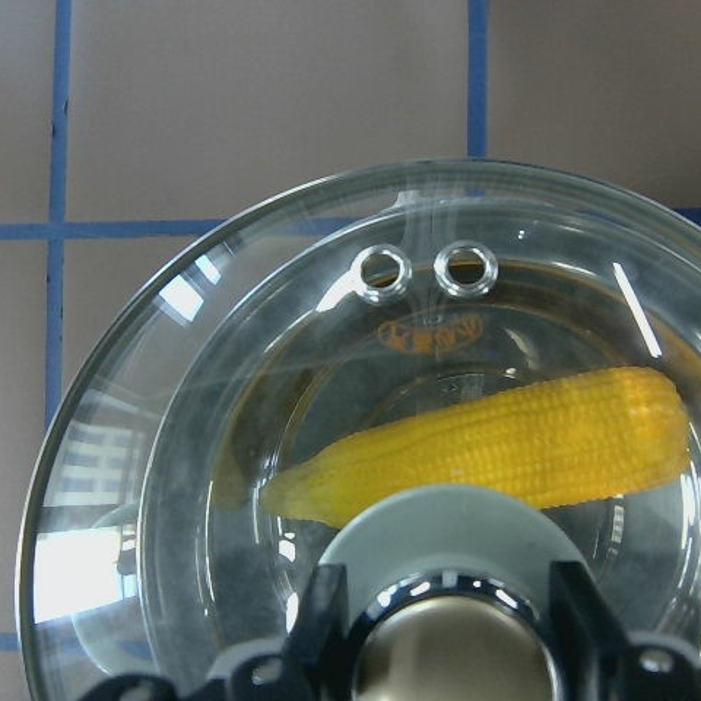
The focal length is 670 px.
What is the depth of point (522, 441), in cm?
26.0
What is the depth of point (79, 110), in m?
0.40
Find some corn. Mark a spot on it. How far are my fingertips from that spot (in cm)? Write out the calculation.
Where the fingertips would meet: at (446, 599), depth ~ 16.0 cm
Corn: at (600, 434), depth ~ 25.6 cm
Ahead = object depth - fingertip depth = 25.6 - 16.0 = 9.6 cm
Right of the fingertips ~ 6.5 cm
Down from the fingertips ~ -2.7 cm
Straight-line distance = sqrt(ahead**2 + right**2 + down**2) = sqrt(9.6**2 + 6.5**2 + (-2.7)**2) = 11.9 cm
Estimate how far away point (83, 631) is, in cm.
20.8
